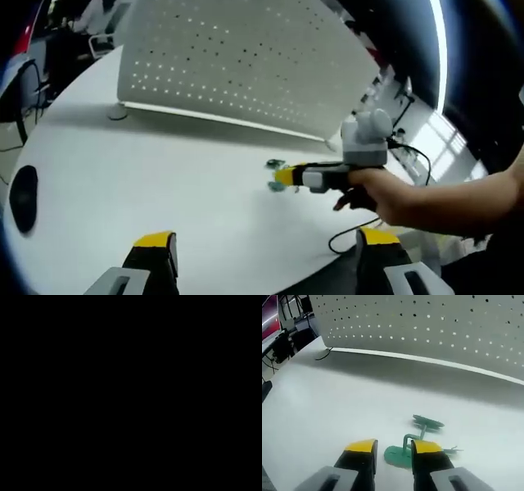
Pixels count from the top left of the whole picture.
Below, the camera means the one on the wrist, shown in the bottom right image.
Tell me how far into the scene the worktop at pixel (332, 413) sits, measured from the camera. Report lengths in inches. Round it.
7in

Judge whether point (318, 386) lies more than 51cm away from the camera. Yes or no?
No

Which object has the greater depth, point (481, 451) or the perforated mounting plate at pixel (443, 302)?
The perforated mounting plate at pixel (443, 302)

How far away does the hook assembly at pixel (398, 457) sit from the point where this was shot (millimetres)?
134mm

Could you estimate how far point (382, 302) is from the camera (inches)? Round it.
7in

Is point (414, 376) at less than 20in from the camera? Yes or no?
Yes

